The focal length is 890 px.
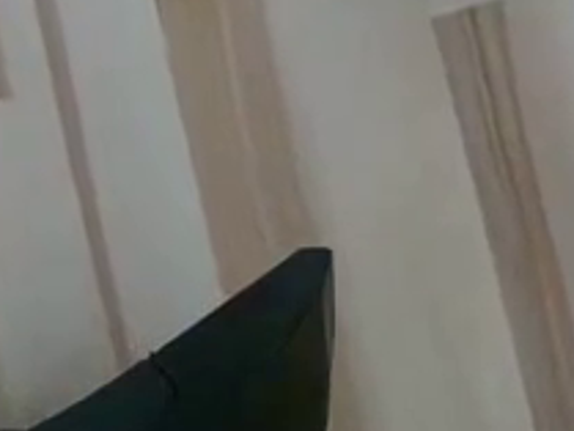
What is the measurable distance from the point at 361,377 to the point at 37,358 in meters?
0.117

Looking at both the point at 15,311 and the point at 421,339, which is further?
the point at 15,311

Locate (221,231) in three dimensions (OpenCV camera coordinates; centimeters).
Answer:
(-2.1, 0.5, 30.4)

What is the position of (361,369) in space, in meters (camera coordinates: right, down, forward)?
(0.025, 0.049, 0.292)

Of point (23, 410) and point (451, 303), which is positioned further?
point (23, 410)

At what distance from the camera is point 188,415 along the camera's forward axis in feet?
0.222

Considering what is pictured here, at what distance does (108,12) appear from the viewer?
0.312m

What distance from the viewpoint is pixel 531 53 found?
0.869ft

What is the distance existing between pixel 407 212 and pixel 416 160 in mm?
17

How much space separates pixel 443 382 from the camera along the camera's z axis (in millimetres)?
283

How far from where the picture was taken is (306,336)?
3.48 inches

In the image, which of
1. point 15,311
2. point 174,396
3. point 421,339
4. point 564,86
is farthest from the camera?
point 15,311

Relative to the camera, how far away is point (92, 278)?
322mm

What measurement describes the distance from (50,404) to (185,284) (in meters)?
0.067

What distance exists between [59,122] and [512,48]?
0.159 m

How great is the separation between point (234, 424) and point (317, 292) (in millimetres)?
26

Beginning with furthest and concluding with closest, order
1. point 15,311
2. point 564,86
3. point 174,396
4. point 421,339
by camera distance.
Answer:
point 15,311 → point 421,339 → point 564,86 → point 174,396

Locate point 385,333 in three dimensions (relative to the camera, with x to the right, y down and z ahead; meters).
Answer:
(0.033, 0.038, 0.288)

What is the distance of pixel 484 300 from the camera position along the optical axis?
10.88 inches

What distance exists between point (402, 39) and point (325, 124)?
3.7 centimetres

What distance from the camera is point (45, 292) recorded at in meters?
0.328

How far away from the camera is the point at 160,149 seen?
0.309 metres

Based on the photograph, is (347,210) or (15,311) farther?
(15,311)
